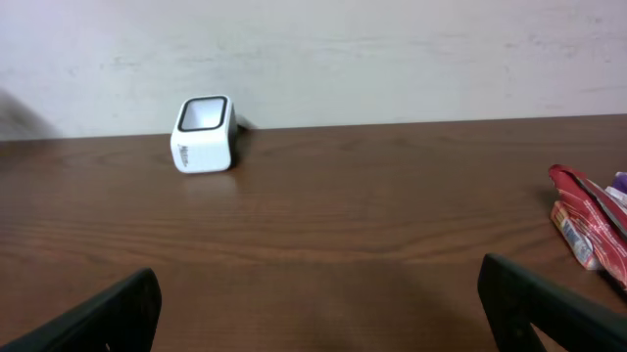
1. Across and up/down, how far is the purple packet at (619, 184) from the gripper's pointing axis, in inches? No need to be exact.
Right: 13in, then down: 3in.
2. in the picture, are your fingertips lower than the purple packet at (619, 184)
Yes.
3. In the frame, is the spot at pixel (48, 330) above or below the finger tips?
Below.
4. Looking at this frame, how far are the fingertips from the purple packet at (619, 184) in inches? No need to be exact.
16in.
